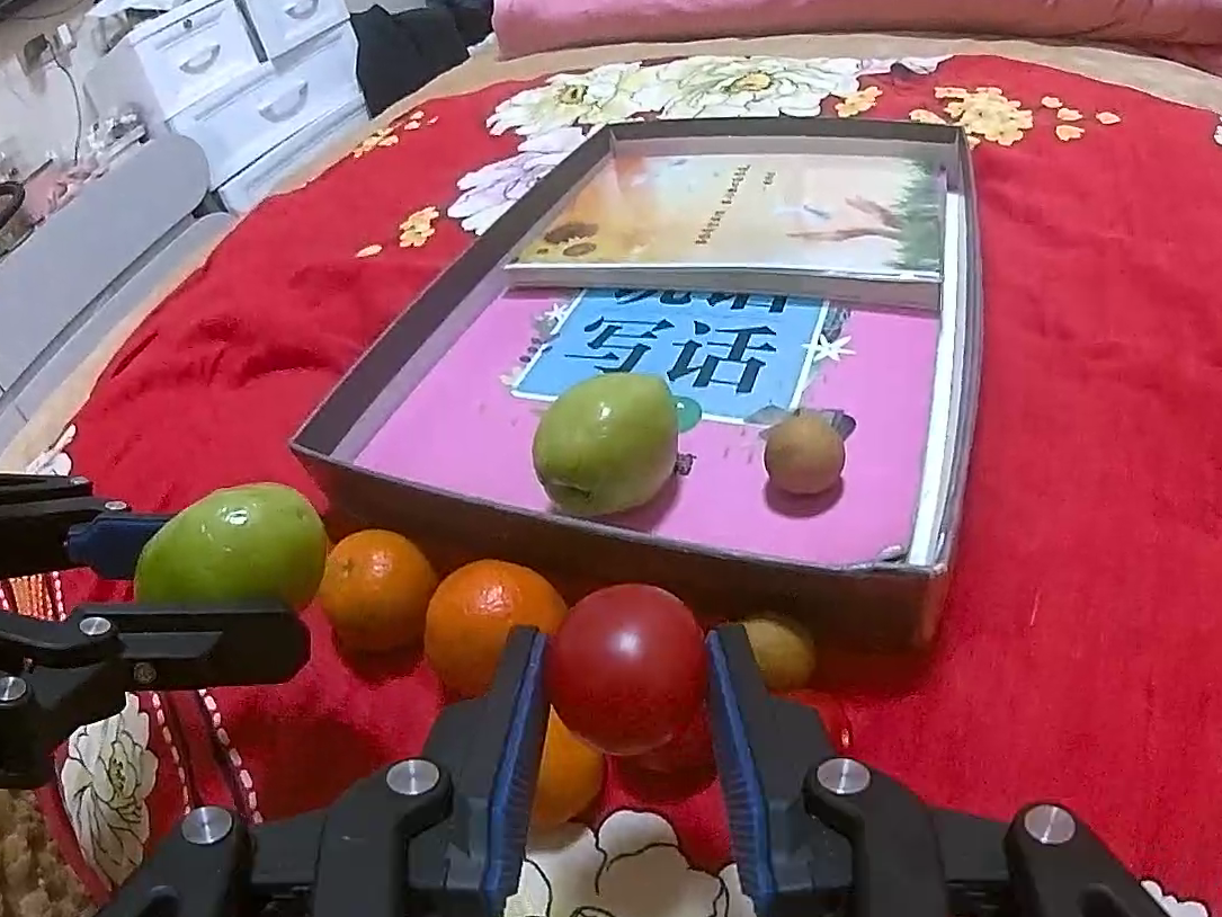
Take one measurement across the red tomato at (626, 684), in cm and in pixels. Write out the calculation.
Actual span ≈ 2.9 cm
Endpoints: (626, 585), (626, 755)
Span in pixels = 755 − 585 = 170 px
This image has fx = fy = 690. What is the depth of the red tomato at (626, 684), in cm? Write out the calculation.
Distance from the camera = focal length × actual span ÷ span in pixels = 690 × 2.9 ÷ 170 = 11.8 cm
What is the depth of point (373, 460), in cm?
26.6
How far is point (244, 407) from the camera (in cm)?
33.9
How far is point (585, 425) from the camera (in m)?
0.20
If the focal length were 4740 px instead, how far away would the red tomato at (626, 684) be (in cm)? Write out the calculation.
Distance from the camera = focal length × actual span ÷ span in pixels = 4740 × 2.9 ÷ 170 = 80.9 cm
